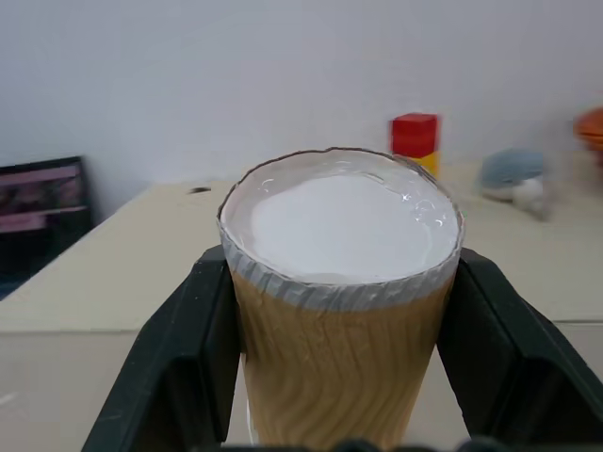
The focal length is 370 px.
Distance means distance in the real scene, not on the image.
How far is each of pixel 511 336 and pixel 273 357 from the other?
0.142ft

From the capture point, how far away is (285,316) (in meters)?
0.067

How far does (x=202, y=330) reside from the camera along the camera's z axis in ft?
0.204

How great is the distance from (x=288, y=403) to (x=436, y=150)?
0.371 m

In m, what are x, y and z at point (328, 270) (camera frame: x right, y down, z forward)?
(0.005, 0.008, 0.066)

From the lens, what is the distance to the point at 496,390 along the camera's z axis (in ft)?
0.212

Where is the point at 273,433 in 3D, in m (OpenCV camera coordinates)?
(-0.007, 0.049, 0.086)

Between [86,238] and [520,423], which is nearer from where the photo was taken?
[520,423]

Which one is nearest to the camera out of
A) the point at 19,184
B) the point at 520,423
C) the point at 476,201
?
the point at 520,423

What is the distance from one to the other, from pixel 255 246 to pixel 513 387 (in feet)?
0.170

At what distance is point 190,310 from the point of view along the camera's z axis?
6.7cm

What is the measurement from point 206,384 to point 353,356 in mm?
27

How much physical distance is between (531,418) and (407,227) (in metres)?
0.040

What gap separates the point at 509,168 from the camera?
41.8cm

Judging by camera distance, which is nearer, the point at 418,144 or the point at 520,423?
the point at 520,423

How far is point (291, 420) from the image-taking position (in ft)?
0.265

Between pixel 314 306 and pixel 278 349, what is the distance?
15 millimetres

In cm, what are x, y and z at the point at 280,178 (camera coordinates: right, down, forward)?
(-0.6, -1.2, 9.4)

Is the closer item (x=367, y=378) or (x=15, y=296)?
(x=367, y=378)

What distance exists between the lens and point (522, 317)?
0.066 m

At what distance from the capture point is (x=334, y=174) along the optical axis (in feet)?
0.314

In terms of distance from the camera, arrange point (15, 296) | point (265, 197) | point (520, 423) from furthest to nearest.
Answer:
point (15, 296), point (265, 197), point (520, 423)

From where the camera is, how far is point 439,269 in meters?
0.069
